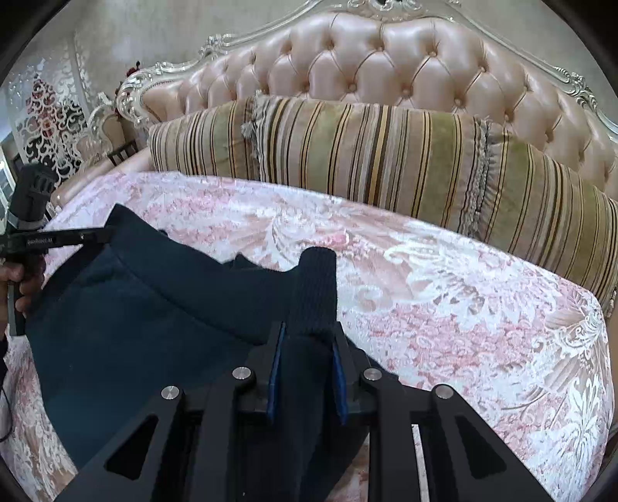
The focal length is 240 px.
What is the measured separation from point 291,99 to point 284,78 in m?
0.154

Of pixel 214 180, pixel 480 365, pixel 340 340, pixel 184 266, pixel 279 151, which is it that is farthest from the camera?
pixel 279 151

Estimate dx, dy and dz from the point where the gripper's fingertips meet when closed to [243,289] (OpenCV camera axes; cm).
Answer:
(-4.6, -2.0, 3.8)

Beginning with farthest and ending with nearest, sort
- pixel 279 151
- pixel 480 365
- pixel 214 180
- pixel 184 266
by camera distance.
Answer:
pixel 279 151
pixel 214 180
pixel 184 266
pixel 480 365

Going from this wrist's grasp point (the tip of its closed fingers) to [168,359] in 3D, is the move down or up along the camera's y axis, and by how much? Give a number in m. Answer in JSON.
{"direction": "down", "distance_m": 0.027}

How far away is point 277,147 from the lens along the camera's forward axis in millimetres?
480

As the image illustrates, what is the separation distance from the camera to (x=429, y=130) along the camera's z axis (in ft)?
1.138

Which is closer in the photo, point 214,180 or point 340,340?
point 340,340

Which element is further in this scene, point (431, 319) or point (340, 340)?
point (431, 319)

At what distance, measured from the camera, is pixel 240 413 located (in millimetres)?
63

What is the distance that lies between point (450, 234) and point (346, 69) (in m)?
0.523

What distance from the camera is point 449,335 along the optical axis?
0.472 feet

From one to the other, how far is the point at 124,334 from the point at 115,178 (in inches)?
22.34

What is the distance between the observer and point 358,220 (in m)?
0.229

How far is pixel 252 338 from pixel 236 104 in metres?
0.632

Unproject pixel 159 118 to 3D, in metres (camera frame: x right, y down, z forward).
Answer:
(-0.665, -0.678, 0.780)

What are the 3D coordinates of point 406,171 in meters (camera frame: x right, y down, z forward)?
(0.186, -0.176, 0.384)

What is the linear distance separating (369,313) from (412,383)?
0.194ft

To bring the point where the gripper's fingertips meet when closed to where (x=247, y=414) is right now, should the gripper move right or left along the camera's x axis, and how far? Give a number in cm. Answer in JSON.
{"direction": "left", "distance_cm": 1.9}

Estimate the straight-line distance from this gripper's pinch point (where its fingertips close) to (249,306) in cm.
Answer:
5.0

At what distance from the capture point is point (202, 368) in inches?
5.27

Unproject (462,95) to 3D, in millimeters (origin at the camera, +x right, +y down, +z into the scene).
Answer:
(365, -397, 352)

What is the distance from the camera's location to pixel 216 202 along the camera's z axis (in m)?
0.281

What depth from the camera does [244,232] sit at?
0.236 meters

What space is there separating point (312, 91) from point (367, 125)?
0.248 m

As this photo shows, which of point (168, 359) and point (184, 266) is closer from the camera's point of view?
point (168, 359)

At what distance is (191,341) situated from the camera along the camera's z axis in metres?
0.147
